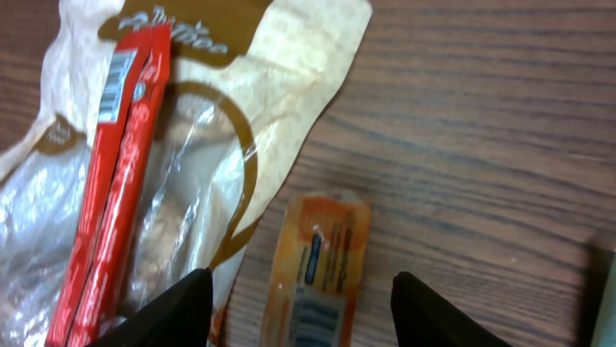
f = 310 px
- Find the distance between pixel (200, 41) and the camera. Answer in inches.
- ~5.3 inches
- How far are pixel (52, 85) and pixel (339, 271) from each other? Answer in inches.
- ~6.6 inches
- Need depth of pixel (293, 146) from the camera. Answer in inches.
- ~5.5 inches
